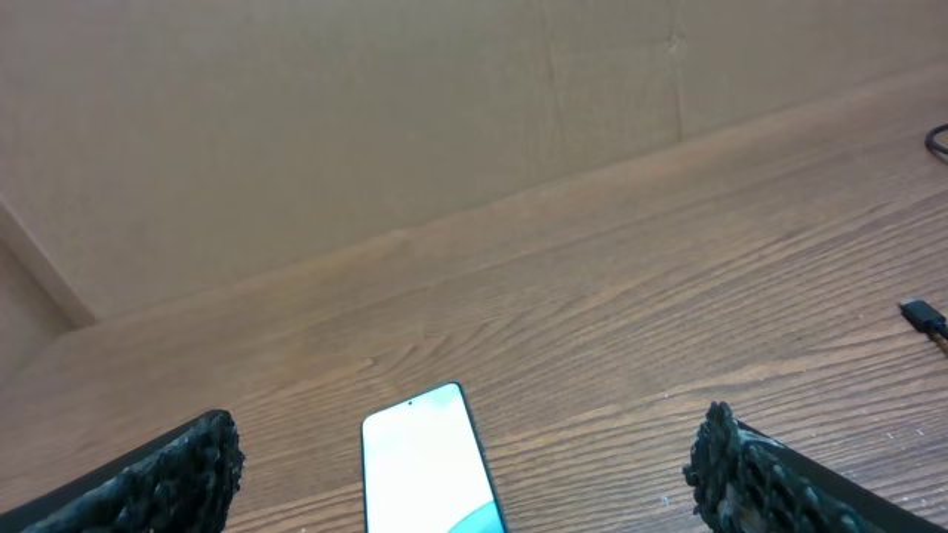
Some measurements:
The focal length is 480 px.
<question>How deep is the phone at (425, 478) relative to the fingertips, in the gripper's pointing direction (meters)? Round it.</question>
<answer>0.13 meters</answer>
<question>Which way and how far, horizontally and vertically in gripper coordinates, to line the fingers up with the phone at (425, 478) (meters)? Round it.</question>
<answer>left 0.03 meters, then down 0.16 meters</answer>
